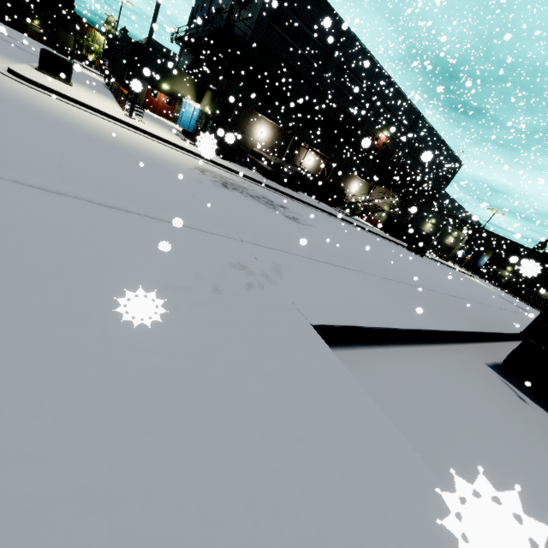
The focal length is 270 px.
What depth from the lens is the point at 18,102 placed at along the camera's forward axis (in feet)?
26.1

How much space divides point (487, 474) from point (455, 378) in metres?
2.55

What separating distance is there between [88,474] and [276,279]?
354cm

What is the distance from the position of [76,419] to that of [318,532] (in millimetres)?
1519

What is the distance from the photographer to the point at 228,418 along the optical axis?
6.42 feet

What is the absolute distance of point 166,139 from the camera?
14117 mm

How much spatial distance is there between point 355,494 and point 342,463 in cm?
20

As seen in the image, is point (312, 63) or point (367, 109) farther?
point (367, 109)

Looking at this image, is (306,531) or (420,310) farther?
(420,310)

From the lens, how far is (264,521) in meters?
1.52

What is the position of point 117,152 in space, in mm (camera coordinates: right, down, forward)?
(-4678, -3627, 8203)

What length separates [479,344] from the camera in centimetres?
935

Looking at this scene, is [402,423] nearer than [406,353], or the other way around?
[402,423]

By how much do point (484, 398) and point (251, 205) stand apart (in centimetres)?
894

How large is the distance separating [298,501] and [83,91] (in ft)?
69.8

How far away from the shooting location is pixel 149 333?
91.0 inches

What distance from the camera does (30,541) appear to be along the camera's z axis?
1088mm

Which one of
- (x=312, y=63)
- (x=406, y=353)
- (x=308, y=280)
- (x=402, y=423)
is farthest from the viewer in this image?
(x=312, y=63)

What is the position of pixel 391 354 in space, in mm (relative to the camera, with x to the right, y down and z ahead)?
(2303, 1566, 5359)

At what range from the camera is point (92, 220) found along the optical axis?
138 inches

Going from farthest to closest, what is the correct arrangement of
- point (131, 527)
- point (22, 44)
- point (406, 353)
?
1. point (22, 44)
2. point (406, 353)
3. point (131, 527)

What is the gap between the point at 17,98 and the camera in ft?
27.3

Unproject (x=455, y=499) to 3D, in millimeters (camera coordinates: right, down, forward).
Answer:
(397, 495, 601)
